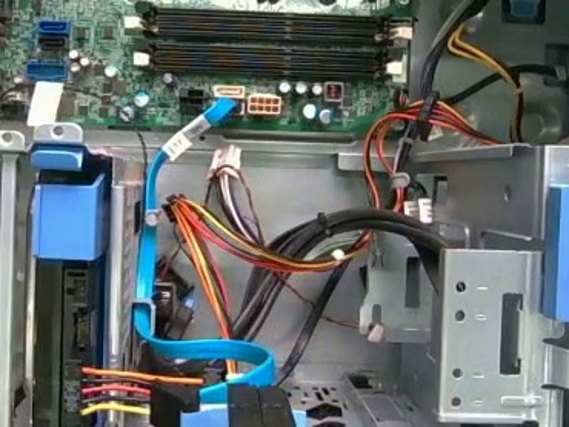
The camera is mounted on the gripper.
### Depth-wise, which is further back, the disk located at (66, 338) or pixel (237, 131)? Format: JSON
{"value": "pixel (237, 131)"}

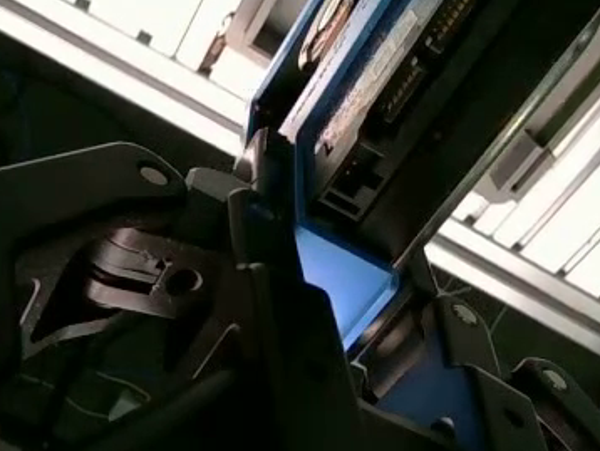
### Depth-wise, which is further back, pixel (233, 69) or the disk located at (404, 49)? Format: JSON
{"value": "pixel (233, 69)"}

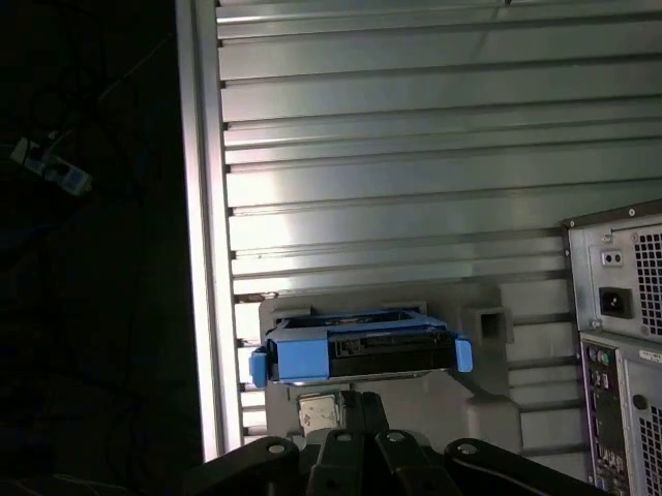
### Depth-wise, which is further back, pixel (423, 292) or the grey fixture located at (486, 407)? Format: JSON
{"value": "pixel (423, 292)"}

